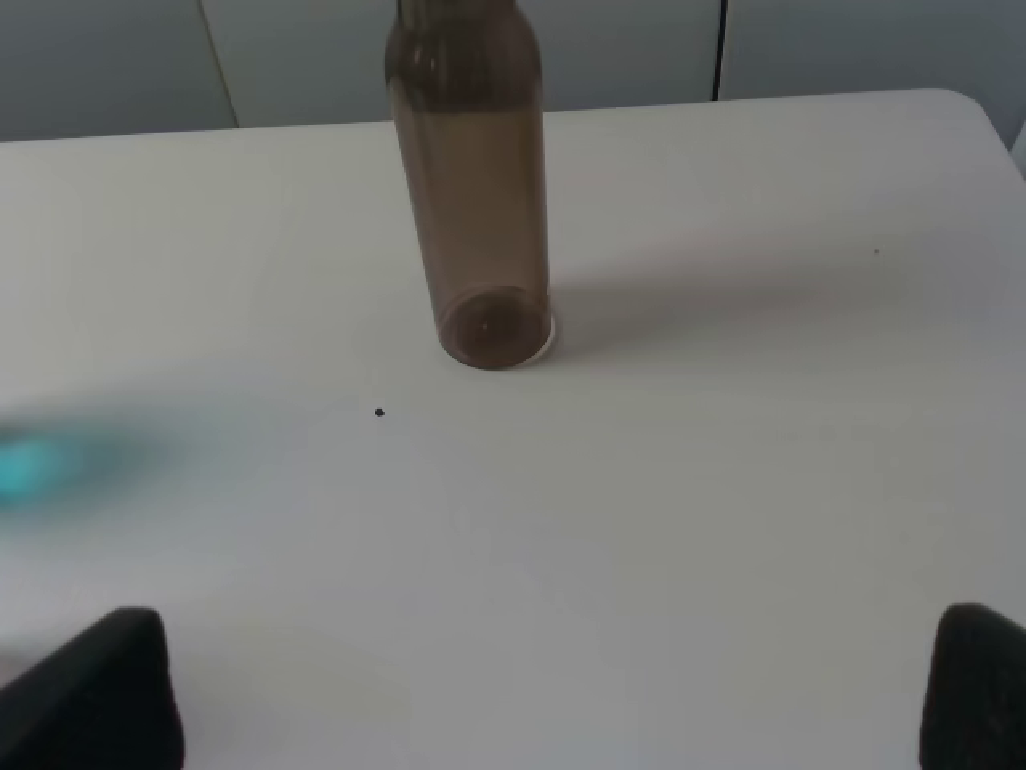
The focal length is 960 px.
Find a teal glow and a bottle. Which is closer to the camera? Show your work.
Teal glow: at (40, 466), depth ≈ 47.8 cm
Bottle: at (468, 193), depth ≈ 40.5 cm
Depths: 40.5 < 47.8
Closer: bottle
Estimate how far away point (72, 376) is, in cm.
51.8
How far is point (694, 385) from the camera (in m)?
0.475
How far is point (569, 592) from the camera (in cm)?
40.5
